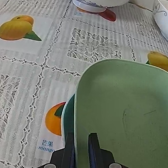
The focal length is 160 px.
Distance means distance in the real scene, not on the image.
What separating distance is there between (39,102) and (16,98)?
0.027 m

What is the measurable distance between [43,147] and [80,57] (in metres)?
0.128

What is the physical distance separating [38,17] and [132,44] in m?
0.170

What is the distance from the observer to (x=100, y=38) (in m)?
0.248

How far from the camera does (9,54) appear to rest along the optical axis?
0.626 feet

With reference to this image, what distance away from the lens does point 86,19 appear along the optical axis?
26.9 centimetres

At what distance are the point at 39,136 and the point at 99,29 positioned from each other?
7.97 inches

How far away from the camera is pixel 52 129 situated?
15.6 cm

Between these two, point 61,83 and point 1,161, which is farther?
point 61,83

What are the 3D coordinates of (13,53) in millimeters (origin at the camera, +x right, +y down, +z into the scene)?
(-95, -42, 193)

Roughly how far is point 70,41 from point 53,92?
9.0 centimetres

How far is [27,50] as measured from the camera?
200 millimetres

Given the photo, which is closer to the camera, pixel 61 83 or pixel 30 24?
pixel 61 83

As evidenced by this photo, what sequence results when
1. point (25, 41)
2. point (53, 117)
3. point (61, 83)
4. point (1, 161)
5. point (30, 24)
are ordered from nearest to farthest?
1. point (1, 161)
2. point (53, 117)
3. point (61, 83)
4. point (25, 41)
5. point (30, 24)

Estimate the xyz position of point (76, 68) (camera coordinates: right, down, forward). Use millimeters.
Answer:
(-10, -19, 201)

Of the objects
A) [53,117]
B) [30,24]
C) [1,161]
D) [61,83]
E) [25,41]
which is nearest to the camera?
[1,161]

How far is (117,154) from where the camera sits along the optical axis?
0.137 metres

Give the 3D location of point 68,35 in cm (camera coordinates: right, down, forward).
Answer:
(-2.3, -7.6, 23.4)

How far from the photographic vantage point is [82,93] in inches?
5.75

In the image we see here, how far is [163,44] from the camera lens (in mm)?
296

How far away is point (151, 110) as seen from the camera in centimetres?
16.9

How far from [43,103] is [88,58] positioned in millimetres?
92

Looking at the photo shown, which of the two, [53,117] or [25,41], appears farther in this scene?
[25,41]
